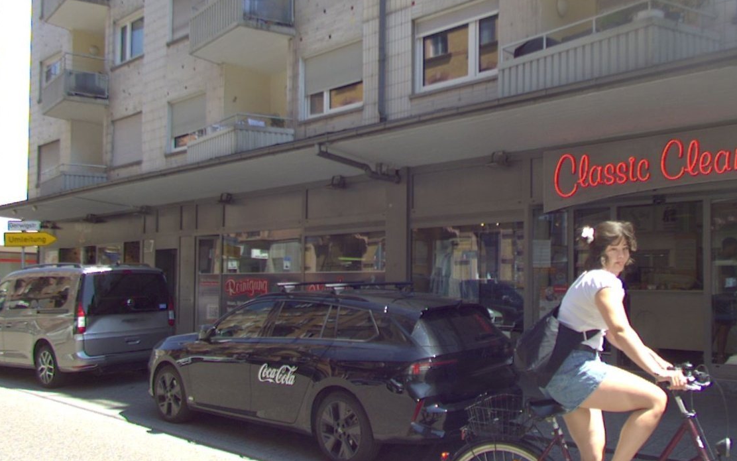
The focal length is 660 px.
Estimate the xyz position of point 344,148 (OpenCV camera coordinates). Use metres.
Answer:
(-0.39, -1.29, 10.79)

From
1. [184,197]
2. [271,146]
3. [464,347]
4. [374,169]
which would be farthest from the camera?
[184,197]

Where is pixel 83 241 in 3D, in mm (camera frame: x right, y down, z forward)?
(-8784, 352, 20564)

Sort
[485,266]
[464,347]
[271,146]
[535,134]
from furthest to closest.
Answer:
[271,146] > [485,266] > [535,134] > [464,347]

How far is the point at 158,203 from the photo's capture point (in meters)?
17.3

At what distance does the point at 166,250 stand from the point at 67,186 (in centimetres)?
348

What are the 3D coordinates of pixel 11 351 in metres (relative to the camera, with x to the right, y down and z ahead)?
(-5.62, 1.85, 10.46)

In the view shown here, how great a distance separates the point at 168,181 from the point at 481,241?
23.1 feet

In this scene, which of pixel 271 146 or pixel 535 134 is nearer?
pixel 535 134

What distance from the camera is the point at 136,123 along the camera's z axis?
1800 cm

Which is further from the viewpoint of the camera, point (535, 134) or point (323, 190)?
point (323, 190)

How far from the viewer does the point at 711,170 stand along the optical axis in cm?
834

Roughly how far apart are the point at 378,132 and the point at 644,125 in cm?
367

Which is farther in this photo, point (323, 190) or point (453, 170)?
point (323, 190)

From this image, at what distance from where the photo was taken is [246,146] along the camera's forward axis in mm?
12825

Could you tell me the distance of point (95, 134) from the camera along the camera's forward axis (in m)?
21.0

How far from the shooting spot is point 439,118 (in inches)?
358

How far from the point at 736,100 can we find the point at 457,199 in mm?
4511

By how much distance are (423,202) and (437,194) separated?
349mm

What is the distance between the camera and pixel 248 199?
593 inches

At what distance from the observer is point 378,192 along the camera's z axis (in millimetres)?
12327

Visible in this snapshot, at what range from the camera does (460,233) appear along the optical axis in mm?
12510

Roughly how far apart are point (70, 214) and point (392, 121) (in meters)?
13.9
